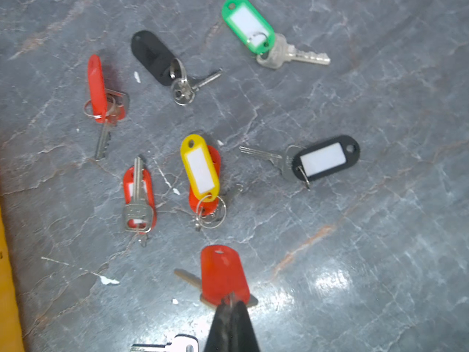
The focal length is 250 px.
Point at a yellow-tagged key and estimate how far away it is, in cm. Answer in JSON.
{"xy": [200, 169], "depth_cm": 18.1}
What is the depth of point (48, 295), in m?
0.197
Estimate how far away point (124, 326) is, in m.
0.191
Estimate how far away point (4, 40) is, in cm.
20.7
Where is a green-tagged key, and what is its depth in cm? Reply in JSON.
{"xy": [244, 20], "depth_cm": 18.4}
